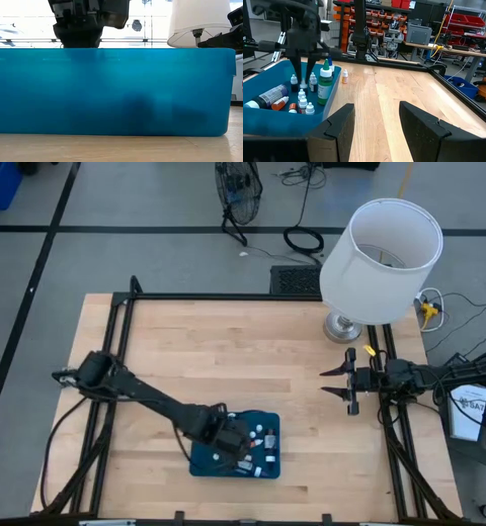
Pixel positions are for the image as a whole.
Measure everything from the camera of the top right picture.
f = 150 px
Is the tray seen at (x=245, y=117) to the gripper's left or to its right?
Hmm, left.
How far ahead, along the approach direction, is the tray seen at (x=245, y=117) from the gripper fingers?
3.9in more.
